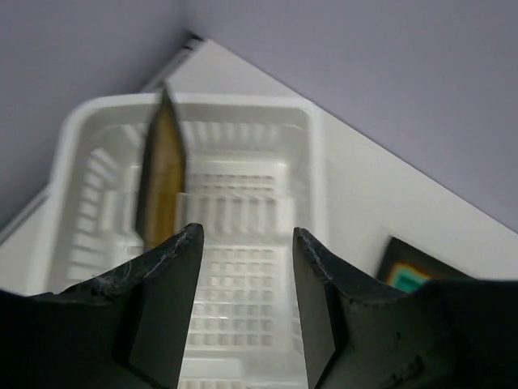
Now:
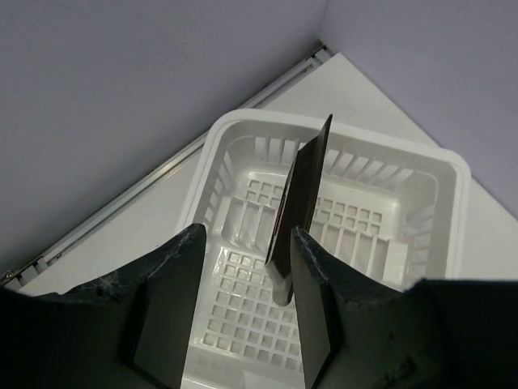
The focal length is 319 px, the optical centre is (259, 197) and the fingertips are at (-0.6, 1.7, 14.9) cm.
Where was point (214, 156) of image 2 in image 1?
[75, 152]
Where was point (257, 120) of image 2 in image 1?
[114, 106]
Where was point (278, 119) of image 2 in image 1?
[136, 101]
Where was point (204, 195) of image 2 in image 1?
[72, 191]
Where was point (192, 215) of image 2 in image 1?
[60, 209]
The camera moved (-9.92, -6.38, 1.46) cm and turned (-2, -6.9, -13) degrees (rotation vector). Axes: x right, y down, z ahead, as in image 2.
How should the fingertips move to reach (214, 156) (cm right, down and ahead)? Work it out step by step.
In image 1: (75, 152)
Lens distortion: small
With the camera's turn undone = (75, 152) rotated by (2, 6.9, 13) degrees = (137, 109)
Disparity in x = 137 − 214 = -77 px
Pixels from centre = 137 − 259 = -122 px
Depth = (focal length × move right − pixels from centre × move ahead) / disparity = (319 × (-9.92) − (-122) × 1.46) / (-77) = (-3164.48 − (-178.12)) / (-77) = -2986.36 / (-77) = 38.8 cm
Right of the camera = (x − centre x) × depth / focal length = (214 − 259) × 38.8 / 319 = -5.5 cm
Down from the camera = (y − centre y) × depth / focal length = (156 − 197) × 38.8 / 319 = -5.0 cm
Offset = (right, down, depth) − fingertips = (-5.5, -5.0, 38.8) − (-0.6, 1.7, 14.9) = (-4.9, -6.7, 23.9) cm
If I closed now, would that point be between the fingertips? no
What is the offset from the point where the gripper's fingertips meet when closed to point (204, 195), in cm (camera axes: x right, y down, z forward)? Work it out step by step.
In image 1: (72, 191)
Lens distortion: small
With the camera's turn undone = (72, 191) rotated by (2, 6.9, 13) degrees = (127, 145)
Disparity in x = 127 − 204 = -77 px
Pixels from centre = 127 − 259 = -132 px
Depth = (focal length × move right − pixels from centre × move ahead) / disparity = (319 × (-9.92) − (-132) × 1.46) / (-77) = (-3164.48 − (-192.72)) / (-77) = -2971.76 / (-77) = 38.6 cm
Right of the camera = (x − centre x) × depth / focal length = (204 − 259) × 38.6 / 319 = -6.7 cm
Down from the camera = (y − centre y) × depth / focal length = (195 − 197) × 38.6 / 319 = -0.2 cm
Offset = (right, down, depth) − fingertips = (-6.7, -0.2, 38.6) − (-0.6, 1.7, 14.9) = (-6.1, -1.9, 23.7) cm
If I closed now, would that point be between the fingertips? no
